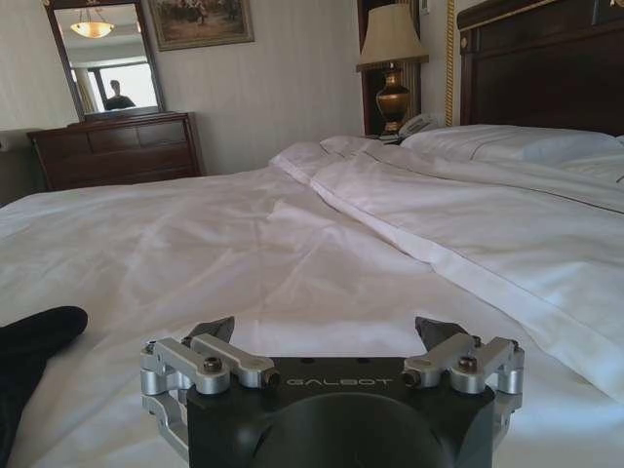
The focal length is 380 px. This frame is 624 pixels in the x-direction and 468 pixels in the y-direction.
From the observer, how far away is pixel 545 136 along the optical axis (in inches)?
47.98

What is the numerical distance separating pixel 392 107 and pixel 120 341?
7.298ft

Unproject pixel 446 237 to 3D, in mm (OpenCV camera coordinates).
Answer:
(187, 0, 514)

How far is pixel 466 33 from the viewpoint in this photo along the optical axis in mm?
1800

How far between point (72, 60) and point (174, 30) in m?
0.848

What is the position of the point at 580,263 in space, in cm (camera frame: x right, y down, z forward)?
(25.5, 2.5, 35.2)

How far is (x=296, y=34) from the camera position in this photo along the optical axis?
333.1 cm

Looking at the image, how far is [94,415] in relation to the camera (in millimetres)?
377

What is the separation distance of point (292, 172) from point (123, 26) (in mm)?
2628

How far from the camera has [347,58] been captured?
346.7cm

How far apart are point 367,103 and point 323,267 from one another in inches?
126.24

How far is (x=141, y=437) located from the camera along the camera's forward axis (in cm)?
34.5

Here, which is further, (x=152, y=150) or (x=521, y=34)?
(x=152, y=150)

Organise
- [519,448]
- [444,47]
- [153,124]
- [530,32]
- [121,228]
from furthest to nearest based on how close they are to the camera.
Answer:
1. [153,124]
2. [444,47]
3. [530,32]
4. [121,228]
5. [519,448]

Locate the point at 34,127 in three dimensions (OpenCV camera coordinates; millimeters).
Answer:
(-2305, -931, 3196)

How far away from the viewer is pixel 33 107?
3.151 meters

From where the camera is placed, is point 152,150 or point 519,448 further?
point 152,150

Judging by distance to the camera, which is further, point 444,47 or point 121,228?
point 444,47

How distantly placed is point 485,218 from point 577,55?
1.192m

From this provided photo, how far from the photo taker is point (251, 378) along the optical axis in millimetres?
123

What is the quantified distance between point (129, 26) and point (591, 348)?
368.4cm

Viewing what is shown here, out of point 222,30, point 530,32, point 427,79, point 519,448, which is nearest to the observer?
point 519,448

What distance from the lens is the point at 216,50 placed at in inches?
128.30
